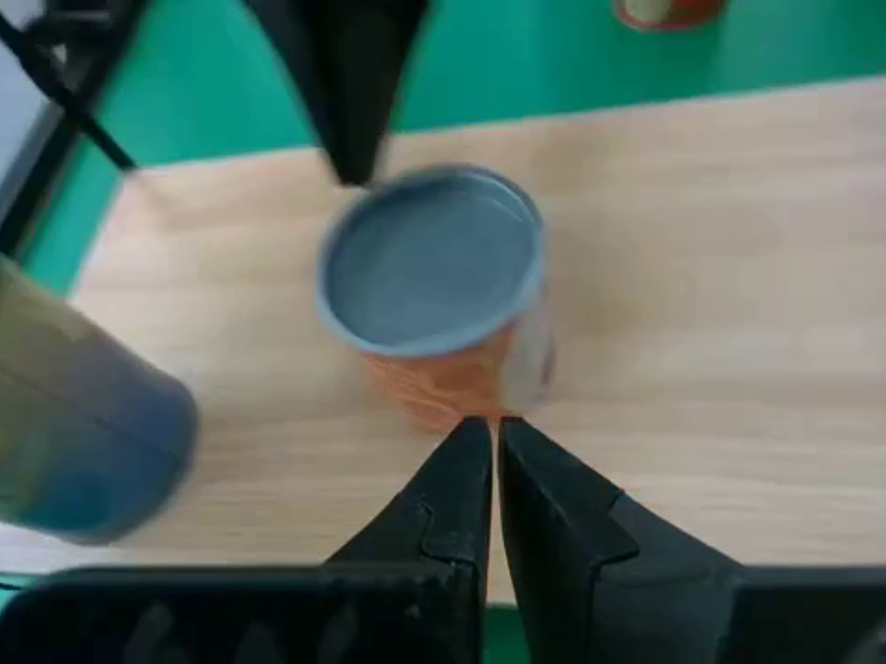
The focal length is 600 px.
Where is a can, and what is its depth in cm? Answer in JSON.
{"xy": [431, 257], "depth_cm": 16.2}
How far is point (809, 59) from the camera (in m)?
0.299
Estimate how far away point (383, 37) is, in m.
0.171
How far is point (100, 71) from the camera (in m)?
0.445
